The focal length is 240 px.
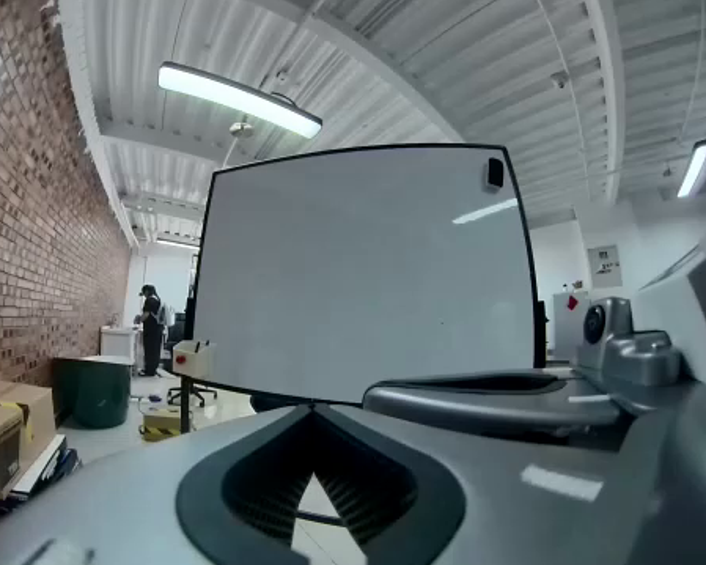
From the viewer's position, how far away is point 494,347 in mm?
684

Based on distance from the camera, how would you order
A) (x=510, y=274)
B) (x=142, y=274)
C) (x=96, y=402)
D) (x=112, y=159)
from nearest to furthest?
(x=510, y=274) < (x=96, y=402) < (x=112, y=159) < (x=142, y=274)

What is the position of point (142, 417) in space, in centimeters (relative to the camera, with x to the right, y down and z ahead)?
(-208.9, 139.4, 160.3)

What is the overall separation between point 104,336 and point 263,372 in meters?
3.346

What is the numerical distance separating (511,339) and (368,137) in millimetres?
2374

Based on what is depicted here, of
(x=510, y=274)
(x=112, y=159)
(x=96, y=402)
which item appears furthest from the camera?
(x=112, y=159)

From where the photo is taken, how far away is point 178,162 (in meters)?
2.314

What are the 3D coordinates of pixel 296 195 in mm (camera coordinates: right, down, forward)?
(-201, -323, 834)

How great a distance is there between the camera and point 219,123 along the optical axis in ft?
6.292

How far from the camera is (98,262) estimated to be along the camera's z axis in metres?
1.889

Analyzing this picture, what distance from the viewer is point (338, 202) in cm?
81.2

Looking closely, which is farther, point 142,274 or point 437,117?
point 142,274

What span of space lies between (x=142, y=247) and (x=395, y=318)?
4917 millimetres

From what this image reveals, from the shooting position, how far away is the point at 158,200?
285.6 cm

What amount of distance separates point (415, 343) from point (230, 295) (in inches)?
25.66

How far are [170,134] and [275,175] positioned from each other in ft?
7.031

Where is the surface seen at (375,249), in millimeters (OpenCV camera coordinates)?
(72, -106, 770)

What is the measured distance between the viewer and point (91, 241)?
5.354 feet

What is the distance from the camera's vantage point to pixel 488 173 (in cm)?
78.9

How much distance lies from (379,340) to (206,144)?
2743 millimetres

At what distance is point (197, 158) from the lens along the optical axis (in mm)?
2043

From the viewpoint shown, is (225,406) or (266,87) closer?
(266,87)
